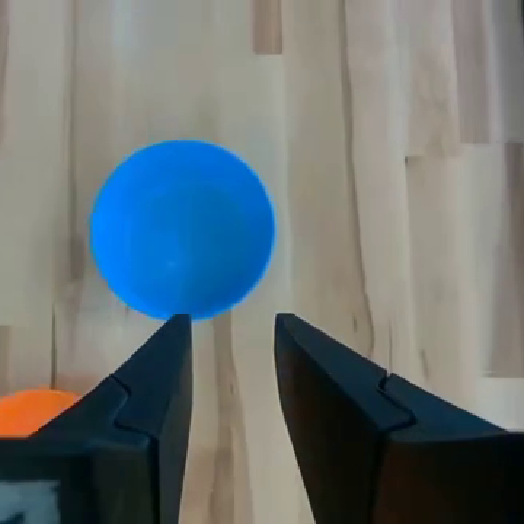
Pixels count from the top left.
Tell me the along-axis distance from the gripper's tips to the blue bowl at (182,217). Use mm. roughly 246 mm
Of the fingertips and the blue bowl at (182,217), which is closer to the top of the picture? the blue bowl at (182,217)
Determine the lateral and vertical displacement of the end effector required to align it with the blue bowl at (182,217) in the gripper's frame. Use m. left: 0.023 m, down: 0.040 m
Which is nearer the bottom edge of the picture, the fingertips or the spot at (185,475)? the spot at (185,475)
